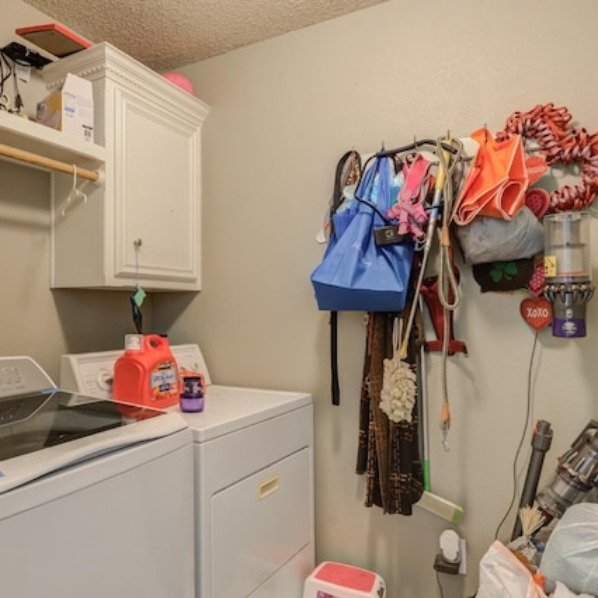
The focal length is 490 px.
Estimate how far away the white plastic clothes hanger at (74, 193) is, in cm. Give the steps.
Endpoints: (77, 166), (63, 216)
Actual size ~ 19.4 cm
Size in the image = sqrt((77 - 63)**2 + (216 - 166)**2) = 52 px
Depth = focal length * actual size / size in the image = 490 * 19.4 / 52 = 182.8 cm
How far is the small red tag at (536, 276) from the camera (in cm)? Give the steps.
Endpoints: (542, 260), (533, 296)
Actual size ~ 11.5 cm
Size in the image = sqrt((542 - 533)**2 + (296 - 260)**2) = 37 px
Depth = focal length * actual size / size in the image = 490 * 11.5 / 37 = 152.3 cm
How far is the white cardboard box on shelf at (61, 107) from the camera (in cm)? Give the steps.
Endpoints: (70, 73), (71, 134)
Actual size ~ 21.2 cm
Size in the image = sqrt((71 - 70)**2 + (134 - 73)**2) = 61 px
Depth = focal length * actual size / size in the image = 490 * 21.2 / 61 = 170.3 cm
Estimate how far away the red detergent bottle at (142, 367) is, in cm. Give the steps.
Endpoints: (145, 333), (145, 407)
Actual size ~ 24.7 cm
Size in the image = 407 - 333 = 74 px
Depth = focal length * actual size / size in the image = 490 * 24.7 / 74 = 163.6 cm
